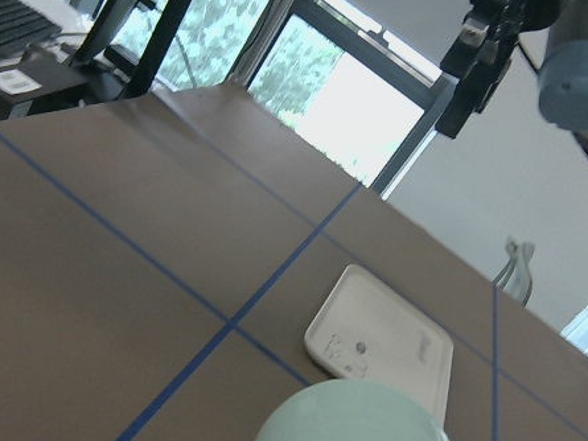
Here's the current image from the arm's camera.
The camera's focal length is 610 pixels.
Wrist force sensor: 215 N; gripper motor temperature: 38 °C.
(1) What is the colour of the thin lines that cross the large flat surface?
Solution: The thin lines are dark blue.
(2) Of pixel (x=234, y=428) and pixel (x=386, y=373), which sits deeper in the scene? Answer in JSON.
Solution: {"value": "pixel (x=386, y=373)"}
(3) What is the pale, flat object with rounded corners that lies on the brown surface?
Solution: A board- or tray-like object
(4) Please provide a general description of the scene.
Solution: The photo shows a tilted view of a broad brown surface divided by thin lines, with a pale, rounded rectangular object resting on it. A pale green rounded object appears at the bottom edge, and dark and grey equipment is visible at the upper right. Bright, glass-like panels with dark frames stand in the background.
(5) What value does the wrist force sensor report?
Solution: The wrist force sensor reports 215 N.
